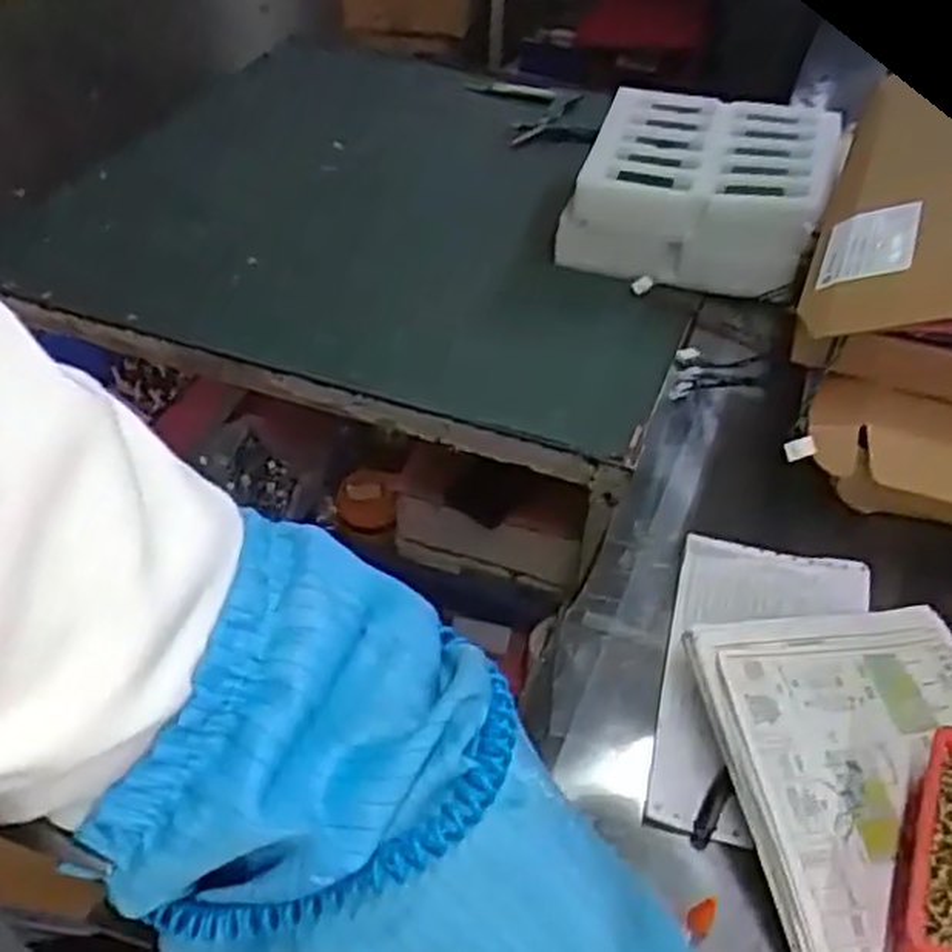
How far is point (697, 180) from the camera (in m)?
1.039
